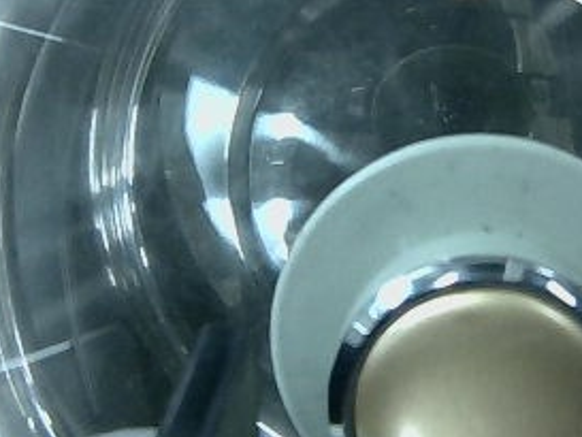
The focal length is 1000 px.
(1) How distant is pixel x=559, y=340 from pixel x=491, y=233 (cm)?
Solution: Looks like 1.8 centimetres.
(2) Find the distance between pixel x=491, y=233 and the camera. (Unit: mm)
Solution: Looks like 140 millimetres.
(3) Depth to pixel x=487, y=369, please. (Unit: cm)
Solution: 13.4 centimetres, roughly.
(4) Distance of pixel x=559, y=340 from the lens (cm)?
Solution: Maybe 13.1 centimetres.
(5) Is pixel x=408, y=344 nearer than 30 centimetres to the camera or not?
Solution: yep
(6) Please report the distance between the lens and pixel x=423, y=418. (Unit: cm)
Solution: I'd estimate 13.6 centimetres.
